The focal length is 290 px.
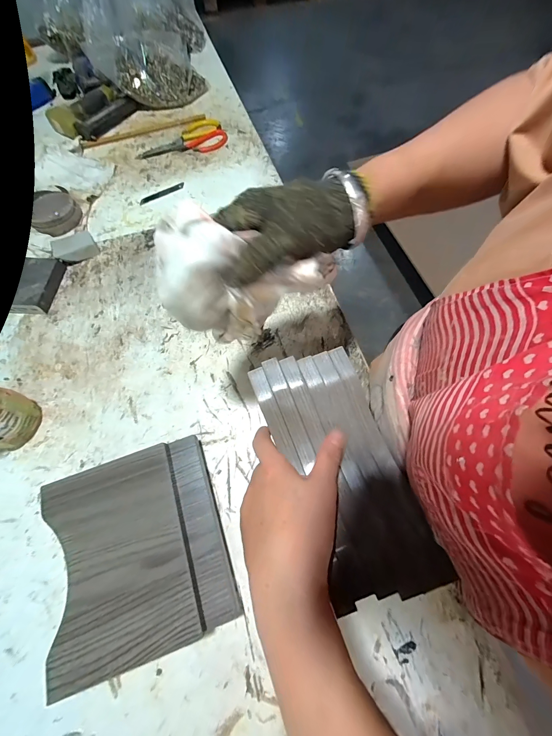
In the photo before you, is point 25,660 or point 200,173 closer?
point 25,660

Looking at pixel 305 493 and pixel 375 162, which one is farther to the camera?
pixel 375 162

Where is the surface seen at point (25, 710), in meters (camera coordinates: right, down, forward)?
(-0.253, 0.346, 0.292)

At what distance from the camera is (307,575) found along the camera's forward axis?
167mm

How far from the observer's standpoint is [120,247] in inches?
21.33

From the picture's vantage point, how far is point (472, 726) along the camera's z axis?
0.274 metres

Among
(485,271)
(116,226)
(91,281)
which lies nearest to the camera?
(485,271)

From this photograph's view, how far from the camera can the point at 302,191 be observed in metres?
0.215

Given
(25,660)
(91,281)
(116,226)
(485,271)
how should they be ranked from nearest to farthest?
(485,271) → (25,660) → (91,281) → (116,226)

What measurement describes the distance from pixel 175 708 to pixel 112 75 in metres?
1.162

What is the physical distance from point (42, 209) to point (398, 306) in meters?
1.464

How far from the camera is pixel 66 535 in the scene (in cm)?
31.3

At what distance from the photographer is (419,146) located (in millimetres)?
236

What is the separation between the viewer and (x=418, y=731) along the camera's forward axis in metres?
0.279

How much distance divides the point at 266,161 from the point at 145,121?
0.379 meters

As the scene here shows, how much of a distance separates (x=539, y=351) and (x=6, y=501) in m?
0.559

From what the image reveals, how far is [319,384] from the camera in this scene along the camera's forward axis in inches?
10.26

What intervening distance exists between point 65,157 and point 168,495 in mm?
792

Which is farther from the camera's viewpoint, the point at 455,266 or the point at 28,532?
the point at 455,266

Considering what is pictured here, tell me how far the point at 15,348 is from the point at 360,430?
0.546 meters

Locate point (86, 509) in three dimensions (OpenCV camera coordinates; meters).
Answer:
(-0.212, 0.158, 0.322)

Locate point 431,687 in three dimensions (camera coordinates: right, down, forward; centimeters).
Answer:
(15.5, 31.8, 28.8)

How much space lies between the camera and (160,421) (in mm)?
405
